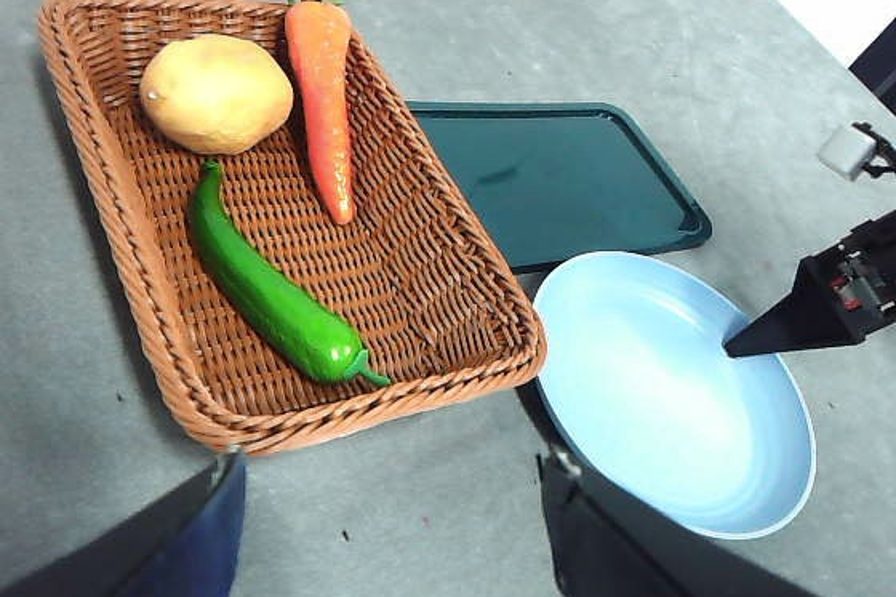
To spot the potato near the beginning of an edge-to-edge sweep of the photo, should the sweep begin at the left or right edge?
left

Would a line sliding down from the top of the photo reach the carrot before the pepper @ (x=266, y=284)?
yes

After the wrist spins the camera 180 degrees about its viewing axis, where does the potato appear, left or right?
right

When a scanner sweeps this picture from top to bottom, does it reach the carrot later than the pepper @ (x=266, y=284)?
no

